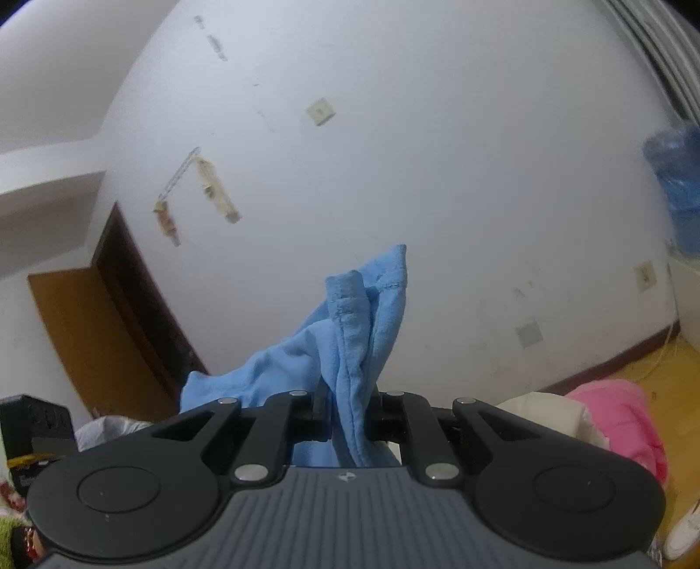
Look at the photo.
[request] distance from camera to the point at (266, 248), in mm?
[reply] Its depth is about 1310 mm.
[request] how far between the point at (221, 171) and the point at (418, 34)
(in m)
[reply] They're about 0.931 m apart.
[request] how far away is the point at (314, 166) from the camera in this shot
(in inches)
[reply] Its depth is about 42.1 in.
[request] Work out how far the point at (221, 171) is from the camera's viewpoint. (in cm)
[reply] The point at (221, 171) sits about 121.9 cm away.
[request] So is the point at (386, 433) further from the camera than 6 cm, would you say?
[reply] yes
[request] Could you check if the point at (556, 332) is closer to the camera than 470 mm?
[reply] no
